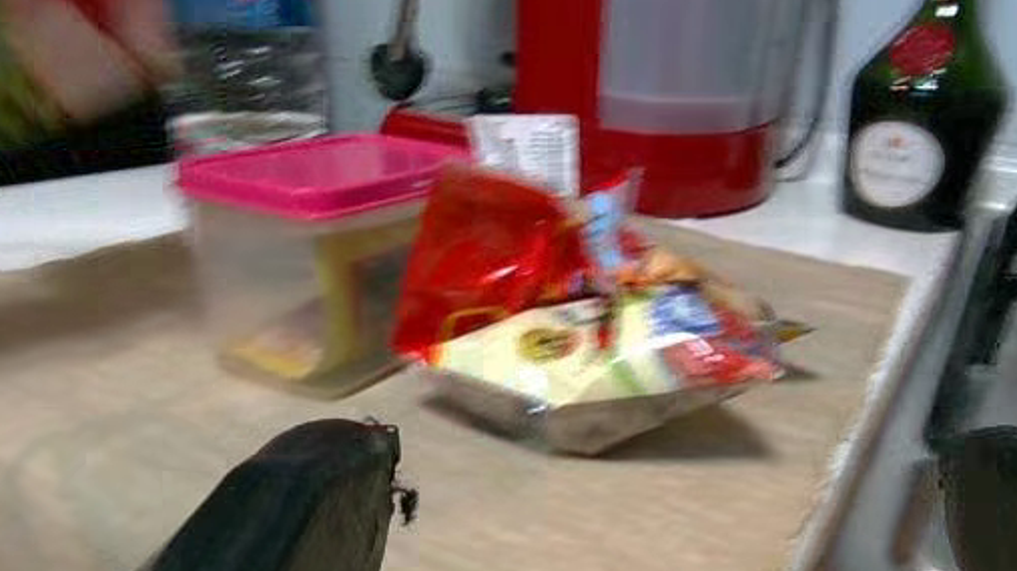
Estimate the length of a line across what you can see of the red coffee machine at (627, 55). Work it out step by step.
Physical size ≈ 17.8 cm
Opposite edges: (516, 55), (795, 55)
Size in pixels = 795 - 516 = 279 px
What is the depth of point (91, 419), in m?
0.223
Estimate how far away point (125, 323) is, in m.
0.279
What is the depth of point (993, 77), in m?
0.473
